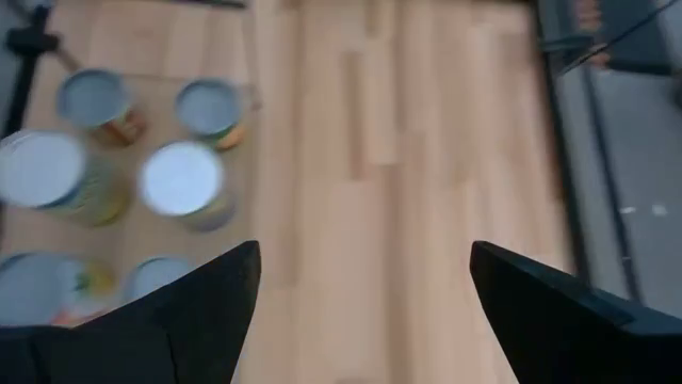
If you measured straight from pixel <638, 278> to pixel <63, 210> with a ruler, what would you get? A rough figure will do. Tell me briefly. -> Roughly 1951 mm.
From the camera's point of view, is pixel <606, 84> or pixel <167, 150> farther away? Tell me briefly. -> It would be pixel <606, 84>.
Please compute the straight-line distance between pixel <167, 150> and pixel <474, 190>. A rough figure will do. Tell me briefly. -> ~394 mm
Looking at this photo, what's the depth of pixel <157, 203>? A rough figure will do. Tell me briefly. -> 286 mm, roughly.
What depth does the camera see pixel <120, 19> at? A rough figure will do. Tell me briefly. -> 473 mm or so.
Need depth of pixel <474, 190> from the camera. A rough figure will do. Tell me briefly. -> I'd estimate 493 mm.
Less than 3000 mm from the camera: is that where pixel <638, 278> is? (Y/N) -> Y.
camera to pixel <63, 210> distance pls
A rough figure will do. Tell me briefly. -> That's 295 mm.
